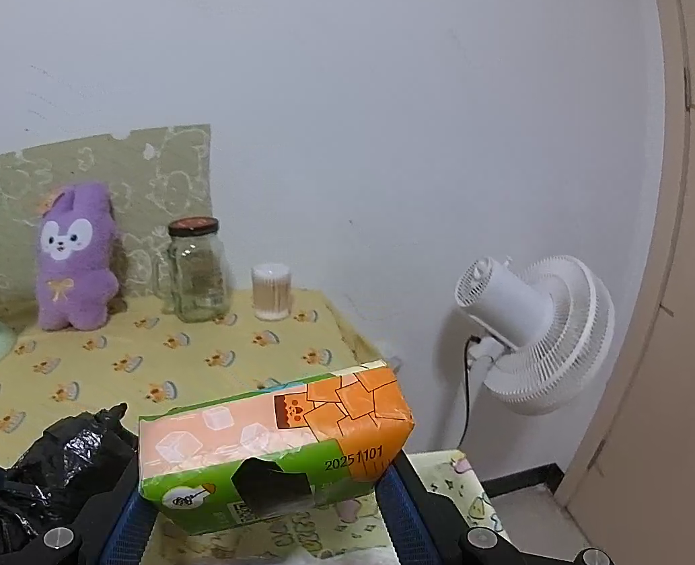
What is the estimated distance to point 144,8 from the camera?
18.95 inches

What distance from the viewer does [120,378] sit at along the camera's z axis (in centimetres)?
41.4

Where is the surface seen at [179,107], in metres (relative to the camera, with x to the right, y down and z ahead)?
(-0.239, -0.277, 0.558)

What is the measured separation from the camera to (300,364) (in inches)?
18.70

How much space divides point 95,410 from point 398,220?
558 mm

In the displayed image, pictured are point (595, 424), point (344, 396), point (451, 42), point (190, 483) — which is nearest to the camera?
point (190, 483)

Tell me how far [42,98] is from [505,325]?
81.7cm

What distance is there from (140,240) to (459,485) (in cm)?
59.1

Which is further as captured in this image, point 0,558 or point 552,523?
point 552,523

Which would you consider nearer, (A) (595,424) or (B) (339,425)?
(B) (339,425)

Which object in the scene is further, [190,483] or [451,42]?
[451,42]

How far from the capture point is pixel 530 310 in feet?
2.054

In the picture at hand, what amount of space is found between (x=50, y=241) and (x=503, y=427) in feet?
3.588

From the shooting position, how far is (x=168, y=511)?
0.084m

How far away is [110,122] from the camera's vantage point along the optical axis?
0.530 m

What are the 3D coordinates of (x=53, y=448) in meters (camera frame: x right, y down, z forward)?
(-0.096, 0.053, 0.103)

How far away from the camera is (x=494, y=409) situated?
971 mm

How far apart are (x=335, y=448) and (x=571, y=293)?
648 millimetres

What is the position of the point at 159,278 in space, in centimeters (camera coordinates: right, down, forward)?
(-30.8, -1.4, 63.6)

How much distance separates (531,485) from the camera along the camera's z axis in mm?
1194

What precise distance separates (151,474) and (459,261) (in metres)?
0.754

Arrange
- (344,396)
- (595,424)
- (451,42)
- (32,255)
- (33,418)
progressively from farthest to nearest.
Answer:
1. (595,424)
2. (451,42)
3. (32,255)
4. (33,418)
5. (344,396)

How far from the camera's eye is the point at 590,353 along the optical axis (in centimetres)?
54.9
